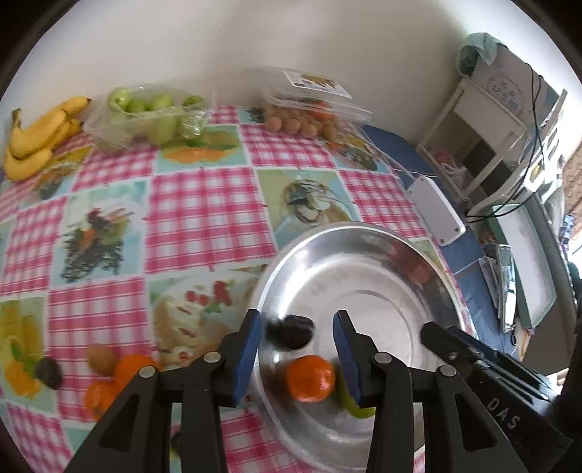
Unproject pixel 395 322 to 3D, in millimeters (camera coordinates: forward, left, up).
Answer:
(211, -105, -70)

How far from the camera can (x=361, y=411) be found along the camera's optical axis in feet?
0.439

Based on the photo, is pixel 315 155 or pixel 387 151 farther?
pixel 387 151

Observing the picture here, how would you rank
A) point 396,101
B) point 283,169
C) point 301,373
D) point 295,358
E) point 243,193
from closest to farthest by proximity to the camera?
point 301,373 → point 295,358 → point 243,193 → point 283,169 → point 396,101

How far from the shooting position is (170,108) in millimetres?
200

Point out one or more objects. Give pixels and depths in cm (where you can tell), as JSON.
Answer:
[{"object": "kiwi", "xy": [101, 358]}, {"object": "mandarin", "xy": [309, 378], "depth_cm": 13.6}, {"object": "white box", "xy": [437, 207], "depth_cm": 29.8}, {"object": "dark fruit", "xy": [49, 371]}, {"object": "steel bowl", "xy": [327, 233], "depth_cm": 19.9}]

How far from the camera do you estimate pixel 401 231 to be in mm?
284

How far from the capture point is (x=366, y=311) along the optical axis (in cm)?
20.8

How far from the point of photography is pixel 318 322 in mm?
188

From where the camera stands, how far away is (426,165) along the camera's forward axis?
458 mm

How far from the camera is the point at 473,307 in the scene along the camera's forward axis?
26.4 centimetres

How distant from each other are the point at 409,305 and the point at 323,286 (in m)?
0.108

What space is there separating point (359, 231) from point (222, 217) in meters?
0.137

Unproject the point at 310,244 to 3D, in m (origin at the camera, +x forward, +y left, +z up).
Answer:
(0.190, -0.013, 0.010)

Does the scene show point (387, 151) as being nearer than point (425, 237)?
No

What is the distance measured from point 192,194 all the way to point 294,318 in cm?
16.3

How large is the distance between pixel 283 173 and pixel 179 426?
11.28 inches

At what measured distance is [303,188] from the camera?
0.264m
